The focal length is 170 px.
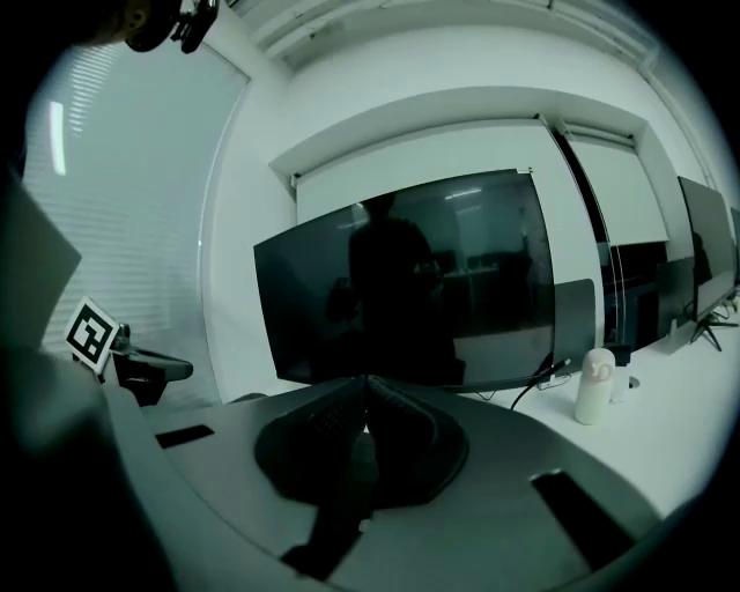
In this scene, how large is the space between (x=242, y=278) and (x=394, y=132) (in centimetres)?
88.4

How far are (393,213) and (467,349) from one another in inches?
10.29

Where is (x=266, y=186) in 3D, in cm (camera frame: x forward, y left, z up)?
(69.4, 49.6, 51.3)

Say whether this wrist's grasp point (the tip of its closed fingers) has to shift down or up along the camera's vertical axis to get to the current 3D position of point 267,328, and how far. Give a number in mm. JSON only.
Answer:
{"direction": "down", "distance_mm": 41}

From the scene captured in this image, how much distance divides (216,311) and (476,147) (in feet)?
3.697

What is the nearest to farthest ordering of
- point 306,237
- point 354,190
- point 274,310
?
1. point 306,237
2. point 274,310
3. point 354,190

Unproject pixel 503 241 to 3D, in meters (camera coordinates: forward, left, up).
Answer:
(0.224, -0.205, 0.080)

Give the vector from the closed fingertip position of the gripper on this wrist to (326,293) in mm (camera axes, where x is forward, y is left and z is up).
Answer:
(236, 79, 53)

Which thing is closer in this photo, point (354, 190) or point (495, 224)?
point (495, 224)

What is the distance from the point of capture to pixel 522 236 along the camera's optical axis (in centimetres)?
21.2

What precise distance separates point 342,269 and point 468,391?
326mm

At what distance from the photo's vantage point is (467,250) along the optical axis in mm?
247

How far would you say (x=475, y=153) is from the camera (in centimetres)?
51.4

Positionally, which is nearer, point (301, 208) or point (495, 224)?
point (495, 224)

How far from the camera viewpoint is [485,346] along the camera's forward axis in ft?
0.819

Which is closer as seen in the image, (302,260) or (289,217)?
(302,260)

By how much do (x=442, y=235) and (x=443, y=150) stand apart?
1.949 feet

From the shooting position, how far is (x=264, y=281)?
403 mm

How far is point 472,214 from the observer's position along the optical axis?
238 mm

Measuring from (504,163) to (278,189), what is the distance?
103.1 centimetres

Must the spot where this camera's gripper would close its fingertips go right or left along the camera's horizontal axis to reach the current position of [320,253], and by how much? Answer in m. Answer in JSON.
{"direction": "left", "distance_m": 0.091}

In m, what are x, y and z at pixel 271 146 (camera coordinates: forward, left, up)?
(0.687, 0.519, 0.776)

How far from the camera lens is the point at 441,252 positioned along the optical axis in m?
0.262

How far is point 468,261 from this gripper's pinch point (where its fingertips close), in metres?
0.237

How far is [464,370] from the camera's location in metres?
0.266

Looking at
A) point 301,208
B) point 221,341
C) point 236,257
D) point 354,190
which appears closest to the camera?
point 221,341

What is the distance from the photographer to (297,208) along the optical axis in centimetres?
80.2
